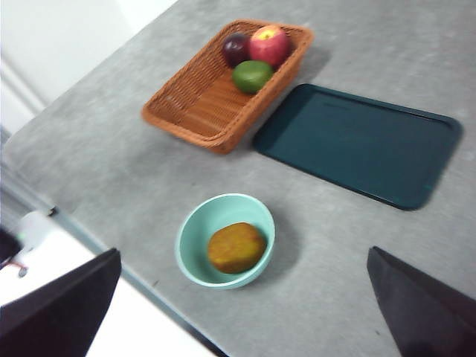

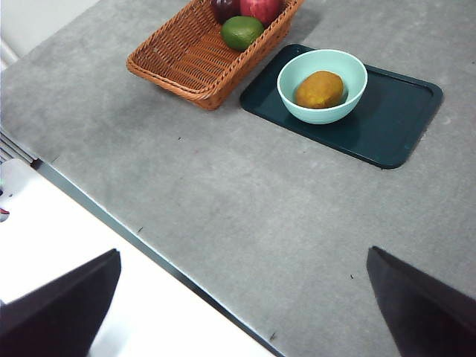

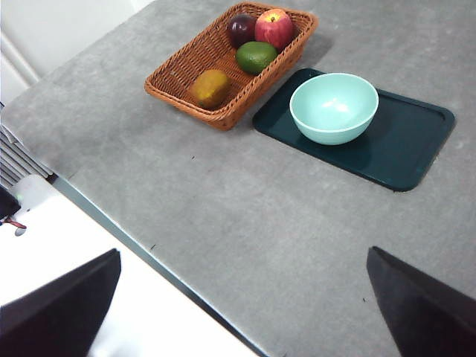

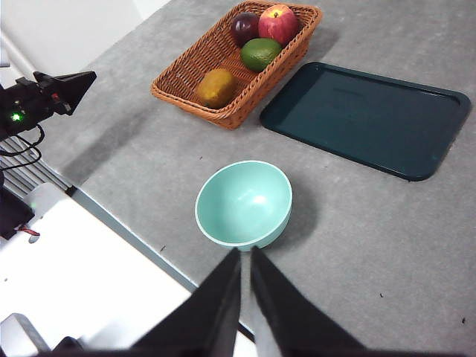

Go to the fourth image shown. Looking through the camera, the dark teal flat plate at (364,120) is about 485 millimeters away.
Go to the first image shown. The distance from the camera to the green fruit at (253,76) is 553 millimeters.
